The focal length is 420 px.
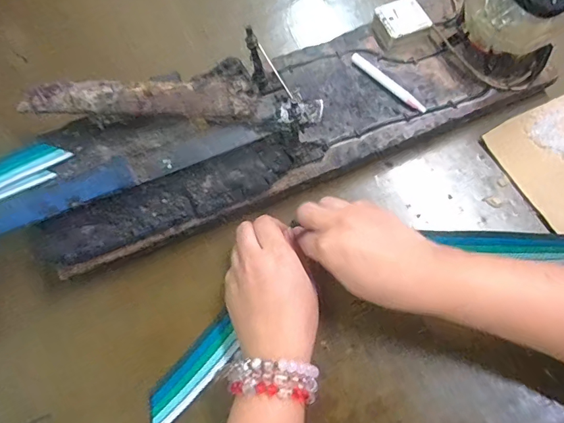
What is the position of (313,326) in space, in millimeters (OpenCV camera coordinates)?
(25, 90, 332)

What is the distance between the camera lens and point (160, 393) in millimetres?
357

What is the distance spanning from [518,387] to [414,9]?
1.222ft

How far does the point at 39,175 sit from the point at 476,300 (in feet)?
1.269

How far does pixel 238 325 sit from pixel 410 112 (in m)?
0.256

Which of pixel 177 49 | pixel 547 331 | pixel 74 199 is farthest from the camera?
pixel 177 49

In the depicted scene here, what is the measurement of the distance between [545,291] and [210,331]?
26.4 centimetres

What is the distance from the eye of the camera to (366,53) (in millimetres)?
440

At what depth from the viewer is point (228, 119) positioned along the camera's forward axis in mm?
370

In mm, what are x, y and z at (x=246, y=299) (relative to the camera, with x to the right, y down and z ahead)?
(-27, 68, 332)

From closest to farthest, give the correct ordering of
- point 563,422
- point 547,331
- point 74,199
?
1. point 547,331
2. point 563,422
3. point 74,199

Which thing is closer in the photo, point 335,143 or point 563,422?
point 563,422

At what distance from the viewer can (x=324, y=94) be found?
42.5 cm

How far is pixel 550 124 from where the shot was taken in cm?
41.2

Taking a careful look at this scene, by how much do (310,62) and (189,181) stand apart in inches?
7.25

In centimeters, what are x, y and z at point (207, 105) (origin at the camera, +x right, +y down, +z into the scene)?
(-6.5, -9.3, 37.0)

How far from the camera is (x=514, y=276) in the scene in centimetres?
28.4

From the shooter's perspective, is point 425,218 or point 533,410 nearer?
point 533,410

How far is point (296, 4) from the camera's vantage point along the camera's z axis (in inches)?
21.31

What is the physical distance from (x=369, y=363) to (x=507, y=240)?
156 mm

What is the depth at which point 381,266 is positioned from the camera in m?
0.303

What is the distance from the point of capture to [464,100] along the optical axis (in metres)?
0.408
